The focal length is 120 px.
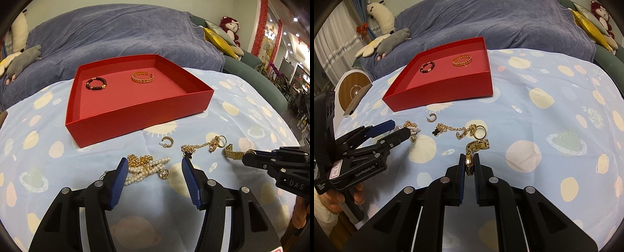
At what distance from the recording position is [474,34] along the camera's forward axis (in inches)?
24.31

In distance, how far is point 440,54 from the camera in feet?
1.149

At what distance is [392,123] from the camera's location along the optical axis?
0.187 metres

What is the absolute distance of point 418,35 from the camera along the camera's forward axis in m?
0.926

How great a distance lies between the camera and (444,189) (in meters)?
0.072

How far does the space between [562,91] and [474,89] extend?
187mm

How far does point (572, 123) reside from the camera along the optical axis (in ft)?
0.473

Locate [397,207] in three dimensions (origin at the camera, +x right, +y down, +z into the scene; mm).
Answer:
(-43, 49, 49)

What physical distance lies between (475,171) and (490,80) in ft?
0.461

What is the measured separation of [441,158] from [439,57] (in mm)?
354

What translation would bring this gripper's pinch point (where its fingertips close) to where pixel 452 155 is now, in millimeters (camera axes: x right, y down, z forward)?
(-25, 6, 33)

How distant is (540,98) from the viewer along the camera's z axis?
0.181 meters

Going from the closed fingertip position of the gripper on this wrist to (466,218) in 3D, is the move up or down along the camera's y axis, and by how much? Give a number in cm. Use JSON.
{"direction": "down", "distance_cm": 7.4}

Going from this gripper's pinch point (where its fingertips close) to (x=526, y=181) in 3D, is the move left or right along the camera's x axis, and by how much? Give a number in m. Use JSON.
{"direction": "right", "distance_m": 0.068}

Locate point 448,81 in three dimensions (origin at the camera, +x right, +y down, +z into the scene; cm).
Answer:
(-3.4, -7.2, 18.4)

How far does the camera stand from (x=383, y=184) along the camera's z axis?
149 millimetres

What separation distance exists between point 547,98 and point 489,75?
0.370ft

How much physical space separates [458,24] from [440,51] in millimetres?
788

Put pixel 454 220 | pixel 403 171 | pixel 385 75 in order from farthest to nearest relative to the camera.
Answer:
pixel 385 75
pixel 403 171
pixel 454 220

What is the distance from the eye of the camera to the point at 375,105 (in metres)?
0.304

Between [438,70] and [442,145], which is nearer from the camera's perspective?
[442,145]

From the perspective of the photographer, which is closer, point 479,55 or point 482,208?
point 482,208

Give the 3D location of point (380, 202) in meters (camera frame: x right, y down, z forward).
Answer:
(-0.153, 0.133, 0.130)

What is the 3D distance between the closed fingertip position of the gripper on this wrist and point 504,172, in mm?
48

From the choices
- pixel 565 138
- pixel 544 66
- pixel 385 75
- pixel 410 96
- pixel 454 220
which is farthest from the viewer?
pixel 385 75

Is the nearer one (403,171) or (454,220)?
(454,220)

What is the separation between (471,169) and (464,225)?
0.075 meters
